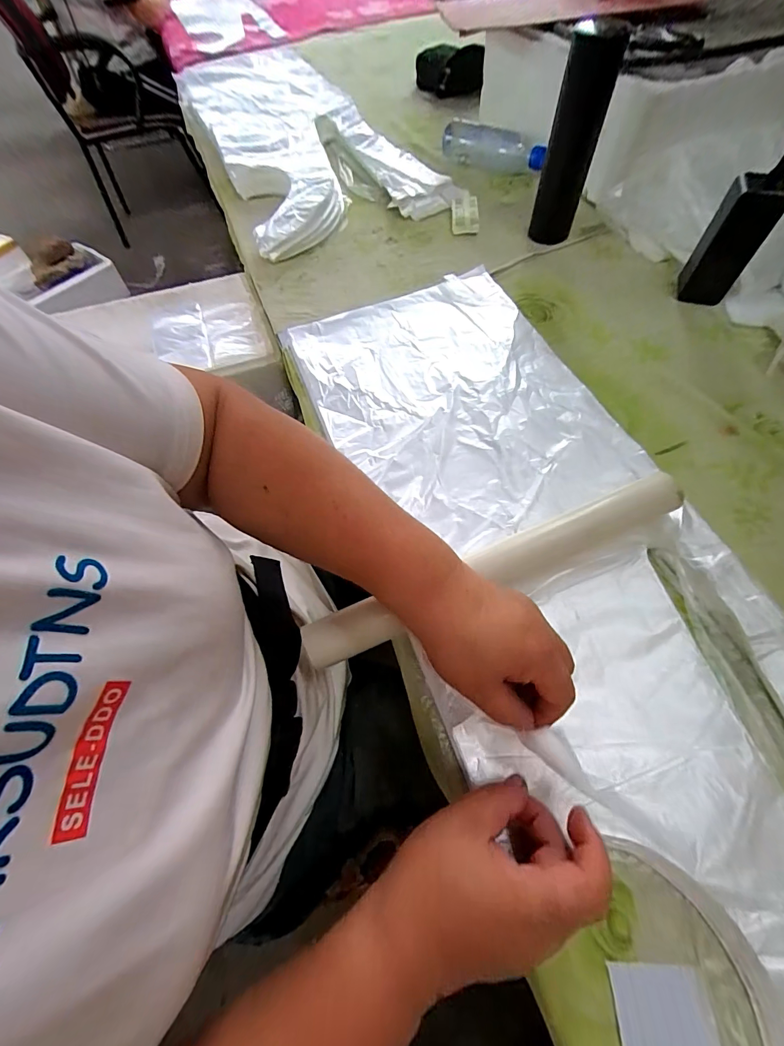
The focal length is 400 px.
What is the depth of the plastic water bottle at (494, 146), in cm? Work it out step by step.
Edges: (442, 137), (544, 161)
Physical size ≈ 19.7 cm
Size in pixels = √((544 − 442)² + (161 − 137)²) = 105 px
Distance from the camera = focal length × physical size ÷ size in pixels = 400 × 19.7 ÷ 105 = 75.0 cm
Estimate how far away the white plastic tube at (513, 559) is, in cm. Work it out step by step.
Edges: (304, 655), (679, 494)
Physical size ≈ 36.2 cm
Size in pixels = √((679 − 304)² + (655 − 494)²) = 408 px
Distance from the camera = focal length × physical size ÷ size in pixels = 400 × 36.2 ÷ 408 = 35.5 cm
